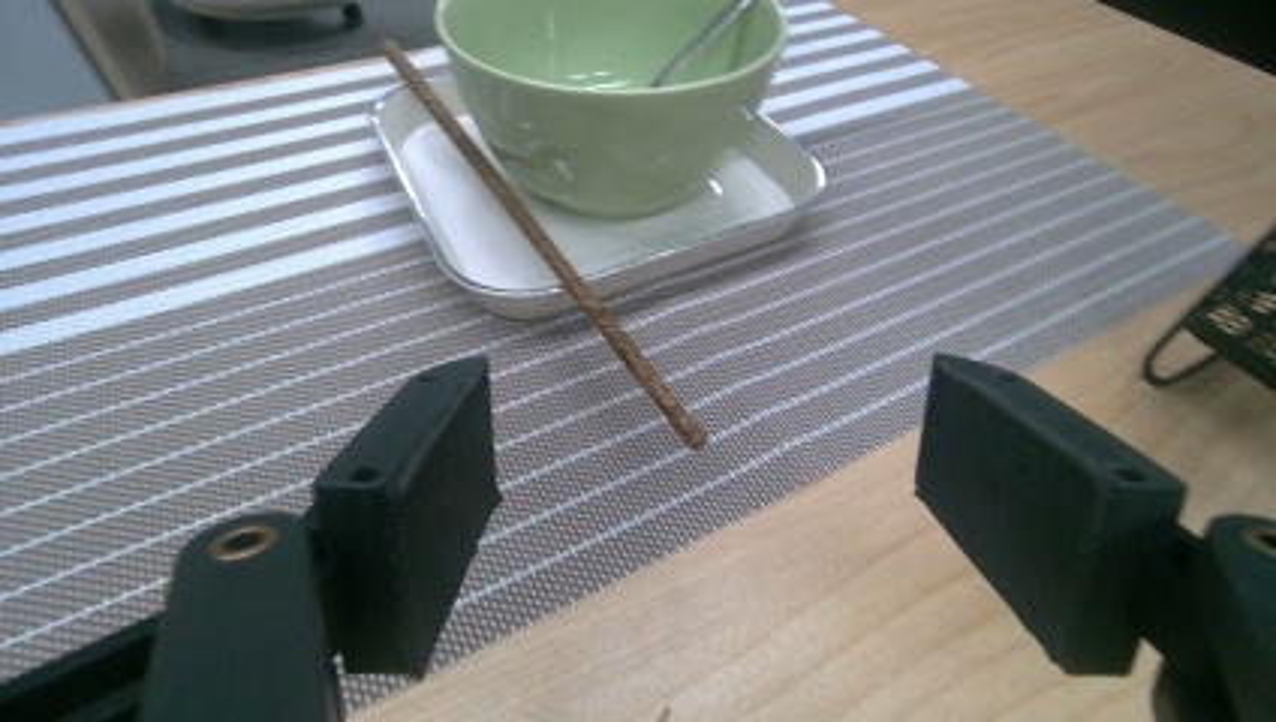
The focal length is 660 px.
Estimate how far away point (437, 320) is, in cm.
22.0
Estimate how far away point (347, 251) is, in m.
0.241
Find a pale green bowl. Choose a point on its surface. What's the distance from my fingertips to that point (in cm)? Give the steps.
Where the fingertips would meet: pixel (694, 404), depth ≈ 11.4 cm
Pale green bowl: pixel (612, 142), depth ≈ 20.6 cm
Ahead = object depth - fingertip depth = 20.6 - 11.4 = 9.2 cm
Right of the fingertips ≈ -1.8 cm
Down from the fingertips ≈ -7.6 cm
Total distance = √(ahead² + right² + down²) = √(9.2² + (-1.8)² + (-7.6)²) = 12.1 cm
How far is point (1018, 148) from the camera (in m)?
0.307
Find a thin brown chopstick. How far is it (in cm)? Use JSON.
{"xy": [621, 344], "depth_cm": 18.4}
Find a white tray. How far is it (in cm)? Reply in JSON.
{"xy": [759, 197], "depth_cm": 26.7}
